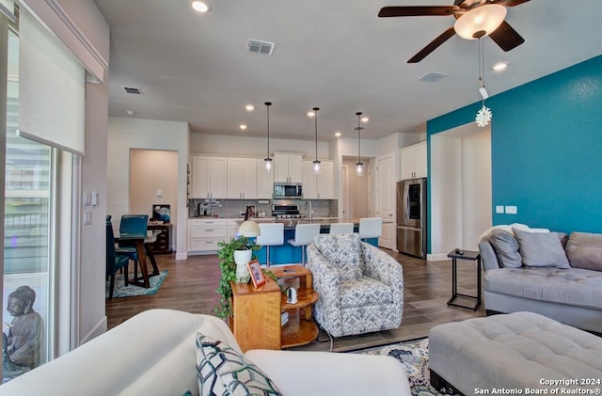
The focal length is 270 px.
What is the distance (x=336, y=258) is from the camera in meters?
2.80

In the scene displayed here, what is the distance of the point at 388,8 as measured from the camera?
73.0 inches

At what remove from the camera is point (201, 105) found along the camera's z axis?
4656 mm

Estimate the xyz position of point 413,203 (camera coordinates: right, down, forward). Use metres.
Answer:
(2.45, 0.12, 5.84)

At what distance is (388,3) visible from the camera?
225cm

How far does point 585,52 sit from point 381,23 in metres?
2.52

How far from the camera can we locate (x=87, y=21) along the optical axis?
7.10 feet

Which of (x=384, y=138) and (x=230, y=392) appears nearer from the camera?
(x=230, y=392)

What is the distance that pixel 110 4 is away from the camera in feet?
7.52

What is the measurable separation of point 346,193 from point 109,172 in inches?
240

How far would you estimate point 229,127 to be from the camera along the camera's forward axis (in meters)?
6.01

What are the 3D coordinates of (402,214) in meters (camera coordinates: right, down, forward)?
(2.32, 0.39, 6.14)

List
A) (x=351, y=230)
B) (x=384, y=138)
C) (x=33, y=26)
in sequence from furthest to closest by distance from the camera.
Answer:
(x=384, y=138), (x=351, y=230), (x=33, y=26)

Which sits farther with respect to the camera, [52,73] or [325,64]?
[325,64]

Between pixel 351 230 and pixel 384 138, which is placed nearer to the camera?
pixel 351 230

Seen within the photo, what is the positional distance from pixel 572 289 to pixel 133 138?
679 cm

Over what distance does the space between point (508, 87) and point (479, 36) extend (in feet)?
8.75

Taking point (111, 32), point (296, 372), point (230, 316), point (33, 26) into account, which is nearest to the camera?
point (296, 372)

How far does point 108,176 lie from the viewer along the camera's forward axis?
5215 millimetres

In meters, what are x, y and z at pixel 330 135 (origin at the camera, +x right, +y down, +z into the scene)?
(0.75, -1.57, 6.79)

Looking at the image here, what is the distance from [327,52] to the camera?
2984 millimetres

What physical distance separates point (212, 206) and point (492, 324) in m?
6.03

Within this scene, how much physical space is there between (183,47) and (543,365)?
3818mm
